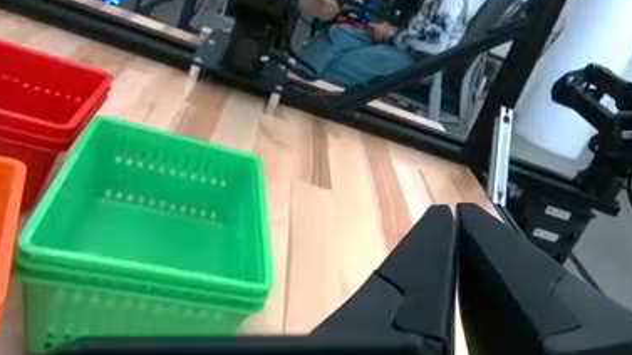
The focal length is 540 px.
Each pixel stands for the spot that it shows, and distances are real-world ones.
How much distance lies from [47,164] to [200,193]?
10.6cm

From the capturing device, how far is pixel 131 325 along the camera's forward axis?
31.3 cm

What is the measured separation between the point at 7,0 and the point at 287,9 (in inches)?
13.15

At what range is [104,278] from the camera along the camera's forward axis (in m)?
0.293

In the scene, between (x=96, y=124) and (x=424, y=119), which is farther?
(x=424, y=119)

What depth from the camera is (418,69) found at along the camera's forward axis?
30.04 inches

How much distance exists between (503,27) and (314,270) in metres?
0.490

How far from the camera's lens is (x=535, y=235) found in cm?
86.9

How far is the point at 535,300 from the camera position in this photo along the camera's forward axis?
6.4cm

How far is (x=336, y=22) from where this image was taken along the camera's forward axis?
7.173 feet

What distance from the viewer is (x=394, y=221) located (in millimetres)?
567

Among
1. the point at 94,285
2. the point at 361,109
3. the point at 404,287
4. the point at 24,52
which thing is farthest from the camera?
the point at 361,109

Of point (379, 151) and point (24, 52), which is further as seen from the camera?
point (379, 151)

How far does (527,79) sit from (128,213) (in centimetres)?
58.2

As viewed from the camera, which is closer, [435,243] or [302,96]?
[435,243]

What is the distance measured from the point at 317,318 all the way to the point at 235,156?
0.134m

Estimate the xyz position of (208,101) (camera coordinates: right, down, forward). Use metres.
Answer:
(-0.127, -0.094, 0.682)

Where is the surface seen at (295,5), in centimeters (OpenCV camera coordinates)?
(-2.6, -22.9, 72.1)

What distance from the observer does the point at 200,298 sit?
11.79 inches

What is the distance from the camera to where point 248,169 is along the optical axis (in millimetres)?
423

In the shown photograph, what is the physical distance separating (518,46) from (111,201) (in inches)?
22.79

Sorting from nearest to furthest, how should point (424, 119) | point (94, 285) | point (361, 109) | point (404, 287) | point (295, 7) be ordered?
point (404, 287), point (94, 285), point (295, 7), point (361, 109), point (424, 119)

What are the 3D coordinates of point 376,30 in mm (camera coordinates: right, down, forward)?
(256, -619, 2249)
